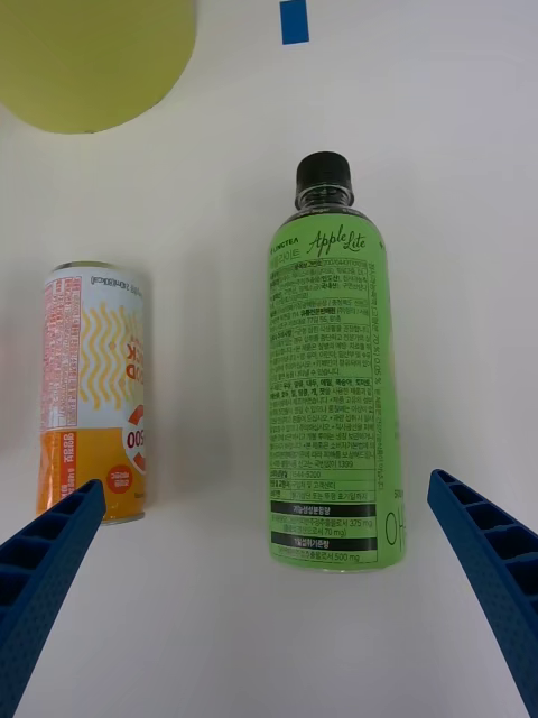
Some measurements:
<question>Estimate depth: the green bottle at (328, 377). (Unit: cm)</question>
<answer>~19.0 centimetres</answer>
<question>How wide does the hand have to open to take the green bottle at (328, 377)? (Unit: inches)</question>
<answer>~2.3 inches</answer>
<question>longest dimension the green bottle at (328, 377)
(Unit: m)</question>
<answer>~0.203 metres</answer>
